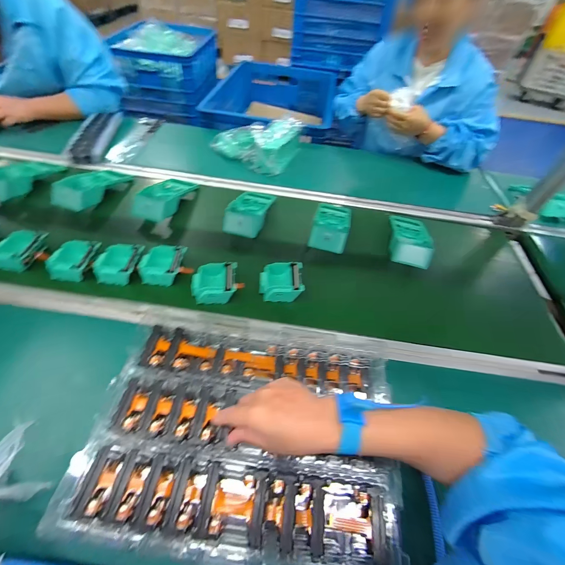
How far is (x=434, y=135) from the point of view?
2.921 feet

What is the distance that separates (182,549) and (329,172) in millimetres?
1116

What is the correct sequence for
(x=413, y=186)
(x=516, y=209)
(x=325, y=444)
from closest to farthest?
1. (x=325, y=444)
2. (x=516, y=209)
3. (x=413, y=186)

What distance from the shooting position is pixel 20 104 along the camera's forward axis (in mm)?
866

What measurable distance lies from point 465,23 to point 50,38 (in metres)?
1.227

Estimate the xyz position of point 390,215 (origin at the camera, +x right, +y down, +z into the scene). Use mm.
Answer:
(311, -189, 783)

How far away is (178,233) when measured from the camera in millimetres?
661

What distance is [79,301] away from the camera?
0.540 metres

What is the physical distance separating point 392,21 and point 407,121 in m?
0.334

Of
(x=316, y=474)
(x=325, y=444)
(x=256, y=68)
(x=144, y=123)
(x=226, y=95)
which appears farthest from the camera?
(x=256, y=68)

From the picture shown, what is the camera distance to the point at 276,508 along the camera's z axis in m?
0.297

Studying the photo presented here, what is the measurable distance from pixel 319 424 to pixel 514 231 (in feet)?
2.839

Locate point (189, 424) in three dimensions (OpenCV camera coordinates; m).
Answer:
(-0.117, 0.182, 0.342)

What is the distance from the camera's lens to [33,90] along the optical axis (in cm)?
89.3

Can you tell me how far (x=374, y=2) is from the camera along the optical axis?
126.6 centimetres

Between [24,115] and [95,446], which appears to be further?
[24,115]

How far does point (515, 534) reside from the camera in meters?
0.194

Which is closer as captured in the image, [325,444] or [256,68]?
[325,444]

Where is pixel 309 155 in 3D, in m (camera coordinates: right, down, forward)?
(0.101, -0.462, 1.016)

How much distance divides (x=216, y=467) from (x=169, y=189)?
646mm

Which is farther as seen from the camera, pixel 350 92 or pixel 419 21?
pixel 350 92

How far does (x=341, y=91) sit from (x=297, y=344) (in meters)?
1.098

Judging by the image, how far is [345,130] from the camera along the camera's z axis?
42.67 inches
